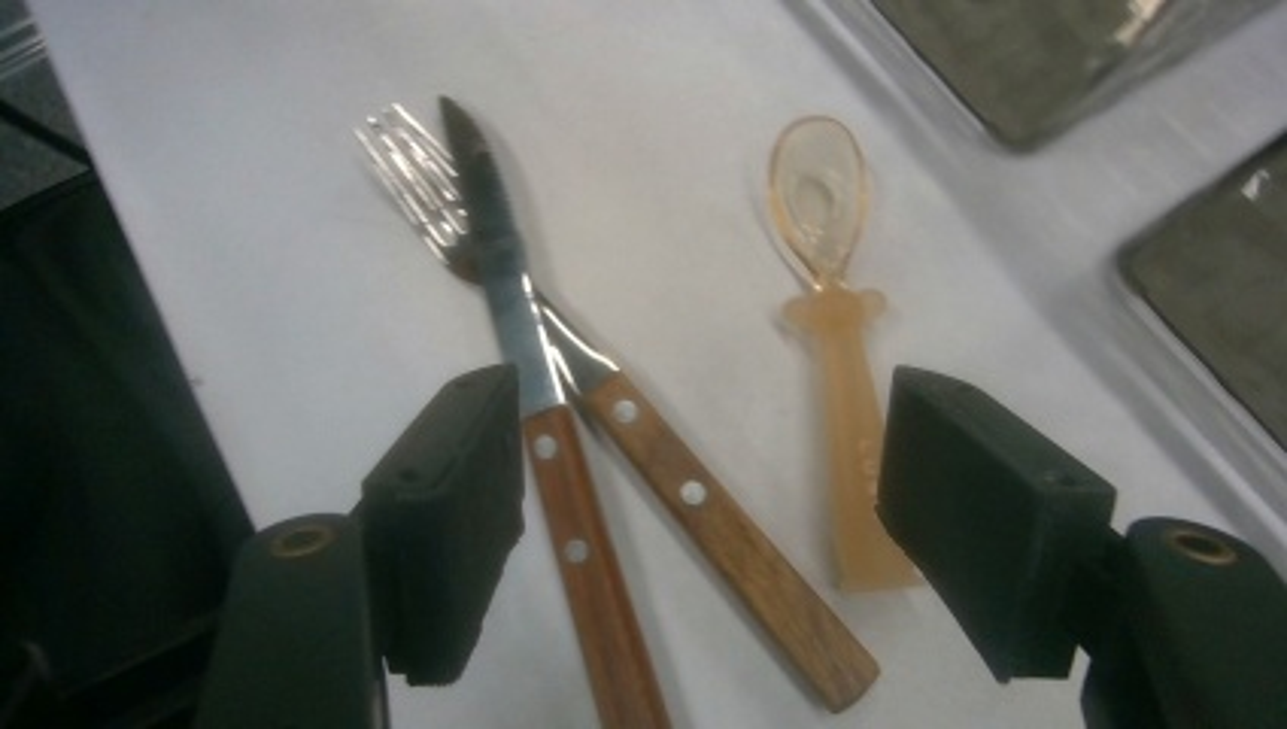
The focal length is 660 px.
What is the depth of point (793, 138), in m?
0.205
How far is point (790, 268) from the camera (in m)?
0.193
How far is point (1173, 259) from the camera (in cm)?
17.0
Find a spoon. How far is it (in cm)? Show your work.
Location: (821, 168)
Opposite edges: (808, 120), (868, 587)
Size in pixels = sqrt((868 - 808)^2 + (587 - 120)^2) = 471 px
Real size: about 13.8 cm
Depth = focal length * real size / size in pixels = 660 * 13.8 / 471 = 19.3 cm
